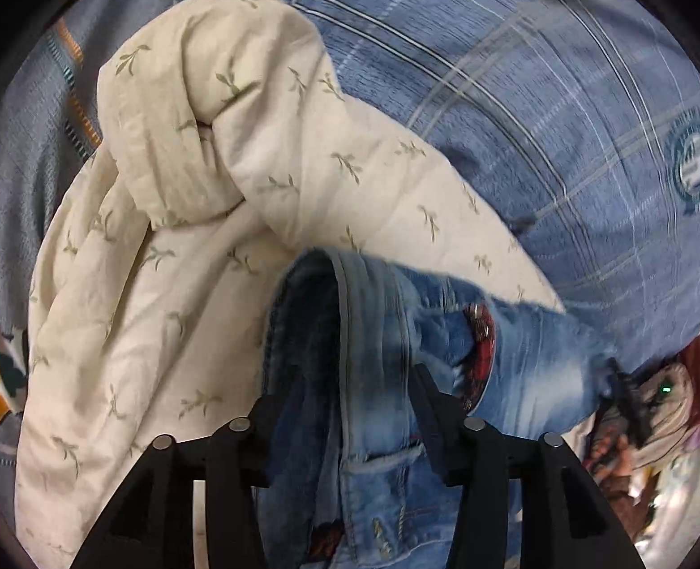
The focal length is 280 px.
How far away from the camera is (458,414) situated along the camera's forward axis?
0.078 meters

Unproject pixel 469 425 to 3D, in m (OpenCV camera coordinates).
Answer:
(0.036, 0.042, 0.069)

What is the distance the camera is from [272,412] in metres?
0.077

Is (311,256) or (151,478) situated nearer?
(151,478)

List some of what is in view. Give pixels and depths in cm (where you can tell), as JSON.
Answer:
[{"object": "leaf-print cream cover", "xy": [172, 286]}, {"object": "jeans", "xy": [375, 353], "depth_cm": 10.4}]

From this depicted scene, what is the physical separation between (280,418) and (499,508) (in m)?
0.066

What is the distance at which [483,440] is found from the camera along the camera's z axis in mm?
62

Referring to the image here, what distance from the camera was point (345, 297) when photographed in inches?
4.08

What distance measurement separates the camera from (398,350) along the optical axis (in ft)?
0.357

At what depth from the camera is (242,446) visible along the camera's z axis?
62 mm

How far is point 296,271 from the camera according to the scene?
0.388 feet

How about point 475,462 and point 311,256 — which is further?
point 311,256

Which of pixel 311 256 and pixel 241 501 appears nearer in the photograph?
pixel 241 501

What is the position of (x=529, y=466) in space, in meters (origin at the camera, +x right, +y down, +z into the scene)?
(0.052, 0.052, 0.055)

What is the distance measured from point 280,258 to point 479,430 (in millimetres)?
123

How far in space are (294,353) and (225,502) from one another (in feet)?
0.242

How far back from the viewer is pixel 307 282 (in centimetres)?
11.9

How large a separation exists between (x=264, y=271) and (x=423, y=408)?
0.101m
